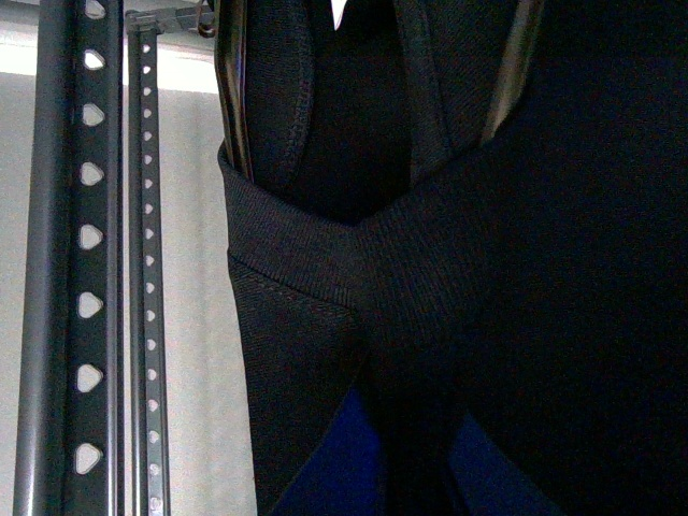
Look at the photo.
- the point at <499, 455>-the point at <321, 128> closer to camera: point at <499, 455>
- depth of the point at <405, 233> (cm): 7.2
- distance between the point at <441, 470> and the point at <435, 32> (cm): 8.1
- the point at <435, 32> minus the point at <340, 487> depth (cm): 2.4
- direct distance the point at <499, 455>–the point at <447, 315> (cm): 2.3
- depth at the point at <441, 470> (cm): 6.6
